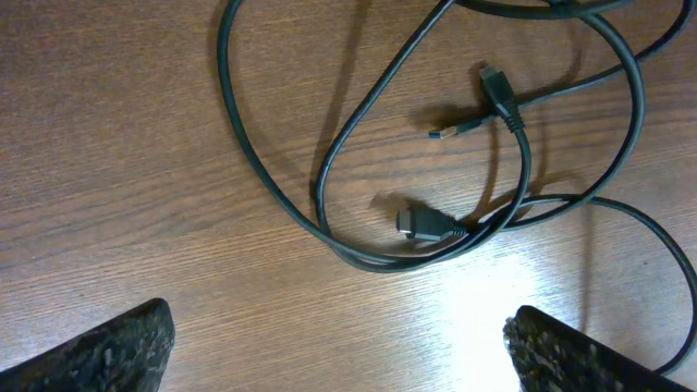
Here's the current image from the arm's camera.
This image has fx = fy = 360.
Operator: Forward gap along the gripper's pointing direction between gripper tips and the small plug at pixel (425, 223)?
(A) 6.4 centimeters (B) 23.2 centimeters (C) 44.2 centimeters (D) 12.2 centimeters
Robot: D
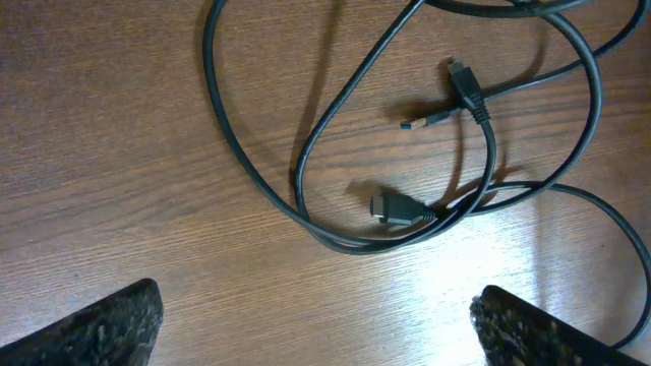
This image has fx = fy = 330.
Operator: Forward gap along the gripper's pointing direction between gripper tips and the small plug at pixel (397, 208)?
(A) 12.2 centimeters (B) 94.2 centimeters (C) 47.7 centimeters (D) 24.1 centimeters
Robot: A
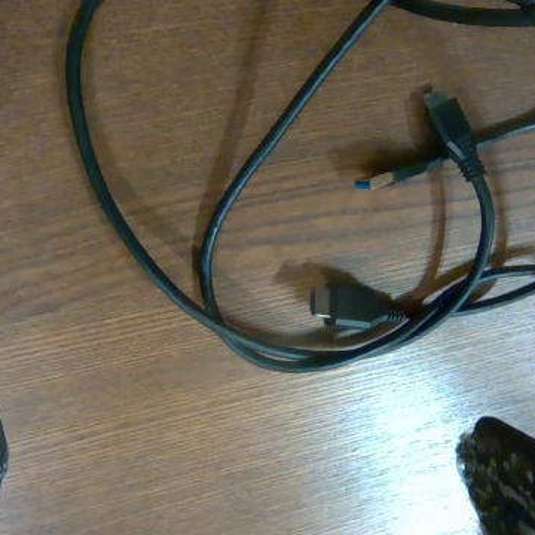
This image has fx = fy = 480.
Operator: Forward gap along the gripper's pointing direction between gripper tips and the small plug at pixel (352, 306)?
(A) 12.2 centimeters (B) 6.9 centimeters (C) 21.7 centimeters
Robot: A
